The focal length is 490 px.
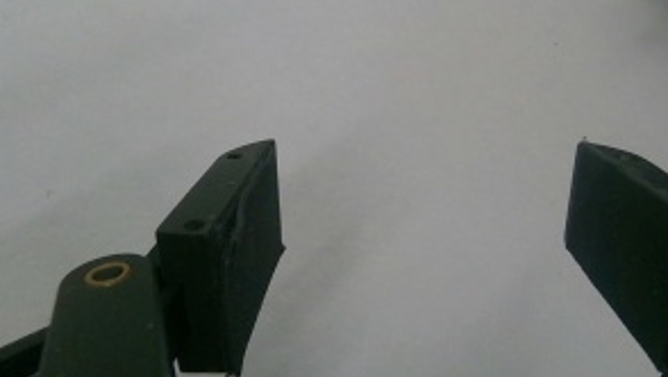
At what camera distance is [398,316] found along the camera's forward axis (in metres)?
0.160

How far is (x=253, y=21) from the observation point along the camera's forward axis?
0.645ft

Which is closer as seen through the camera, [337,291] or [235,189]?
[235,189]

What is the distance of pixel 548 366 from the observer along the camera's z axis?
0.546 ft

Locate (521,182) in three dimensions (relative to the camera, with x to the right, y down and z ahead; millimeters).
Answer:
(78, -2, 199)

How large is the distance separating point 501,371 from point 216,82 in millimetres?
140

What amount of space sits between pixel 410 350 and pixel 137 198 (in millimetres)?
97

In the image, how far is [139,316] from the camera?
6.4cm

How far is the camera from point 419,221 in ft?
0.583

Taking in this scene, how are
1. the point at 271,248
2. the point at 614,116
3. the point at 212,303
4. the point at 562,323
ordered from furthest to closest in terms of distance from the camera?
the point at 614,116 → the point at 562,323 → the point at 271,248 → the point at 212,303

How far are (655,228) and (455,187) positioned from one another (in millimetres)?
113

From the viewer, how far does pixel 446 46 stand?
22.1 cm

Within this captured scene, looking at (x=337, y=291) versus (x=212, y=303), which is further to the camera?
(x=337, y=291)

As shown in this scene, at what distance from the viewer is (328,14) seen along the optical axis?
209mm

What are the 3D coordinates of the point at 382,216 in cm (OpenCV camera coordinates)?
(1.8, 1.0, 17.5)

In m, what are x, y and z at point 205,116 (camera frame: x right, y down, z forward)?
(-0.044, -0.025, 0.173)

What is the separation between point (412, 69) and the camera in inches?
8.23

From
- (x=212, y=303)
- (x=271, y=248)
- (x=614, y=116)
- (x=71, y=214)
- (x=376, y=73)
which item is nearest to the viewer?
(x=212, y=303)

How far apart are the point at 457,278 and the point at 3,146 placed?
14.8cm

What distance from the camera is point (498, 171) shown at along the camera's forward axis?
198 mm

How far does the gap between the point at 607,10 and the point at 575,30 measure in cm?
3.9

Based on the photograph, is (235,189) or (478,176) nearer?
(235,189)

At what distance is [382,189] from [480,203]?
0.133ft
